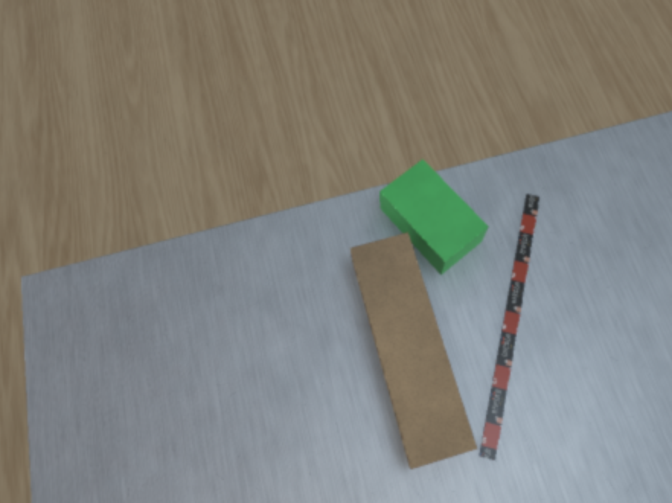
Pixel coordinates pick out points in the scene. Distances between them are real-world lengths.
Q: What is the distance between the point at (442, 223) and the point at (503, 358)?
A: 14.2cm
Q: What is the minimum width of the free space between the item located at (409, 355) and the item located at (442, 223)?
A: 0.7cm
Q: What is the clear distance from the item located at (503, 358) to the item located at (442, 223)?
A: 3.6cm
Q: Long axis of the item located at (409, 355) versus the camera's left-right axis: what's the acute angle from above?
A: 76 deg
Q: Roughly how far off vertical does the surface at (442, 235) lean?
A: 90 deg
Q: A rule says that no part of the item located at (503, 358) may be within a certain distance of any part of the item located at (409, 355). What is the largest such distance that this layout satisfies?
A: 0.8cm
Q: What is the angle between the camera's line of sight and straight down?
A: 20 deg
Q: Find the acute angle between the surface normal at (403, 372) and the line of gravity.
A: 0 deg
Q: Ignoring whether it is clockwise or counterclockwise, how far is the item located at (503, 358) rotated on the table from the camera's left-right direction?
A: 74 deg
